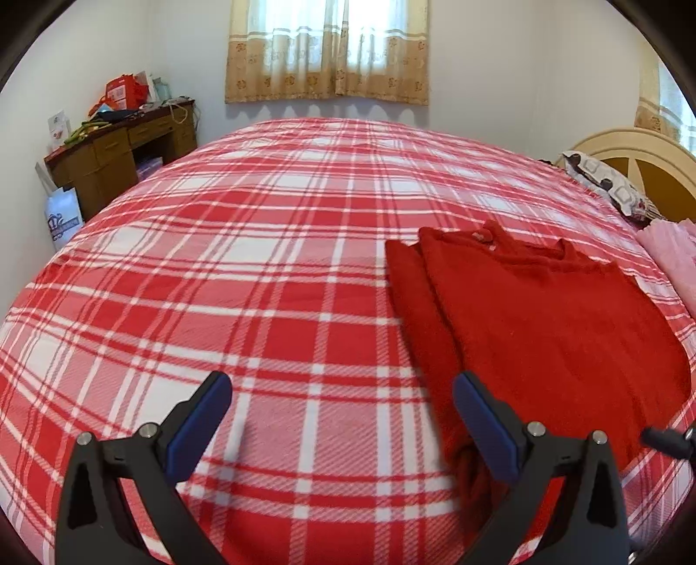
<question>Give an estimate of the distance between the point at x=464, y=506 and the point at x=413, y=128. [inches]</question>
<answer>46.5 inches</answer>
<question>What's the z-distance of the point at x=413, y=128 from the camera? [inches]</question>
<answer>36.2 inches</answer>
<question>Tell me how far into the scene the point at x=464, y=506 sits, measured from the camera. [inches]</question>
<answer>3.4 inches</answer>
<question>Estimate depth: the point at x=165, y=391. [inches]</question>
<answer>5.0 inches</answer>
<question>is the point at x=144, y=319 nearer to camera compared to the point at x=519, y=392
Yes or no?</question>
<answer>No</answer>
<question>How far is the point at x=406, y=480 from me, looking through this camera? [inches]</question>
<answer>4.1 inches</answer>
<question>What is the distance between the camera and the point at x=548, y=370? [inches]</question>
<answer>4.8 inches</answer>
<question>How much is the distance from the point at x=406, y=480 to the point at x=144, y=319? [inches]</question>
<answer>8.1 inches</answer>
